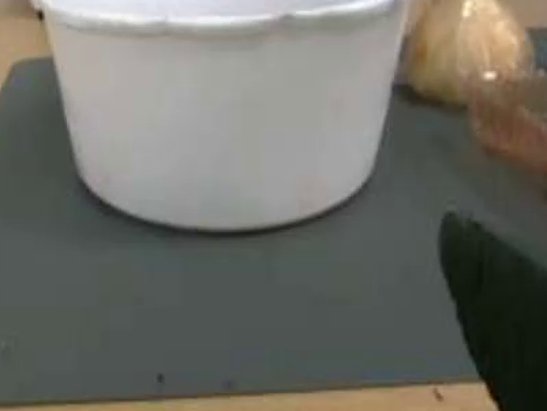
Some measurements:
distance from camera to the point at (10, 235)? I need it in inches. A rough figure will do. 14 in
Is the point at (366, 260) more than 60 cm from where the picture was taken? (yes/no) no
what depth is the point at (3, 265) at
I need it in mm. 334 mm
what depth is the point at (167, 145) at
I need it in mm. 344 mm
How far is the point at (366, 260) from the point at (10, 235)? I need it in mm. 195 mm
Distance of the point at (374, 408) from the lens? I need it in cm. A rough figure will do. 28 cm
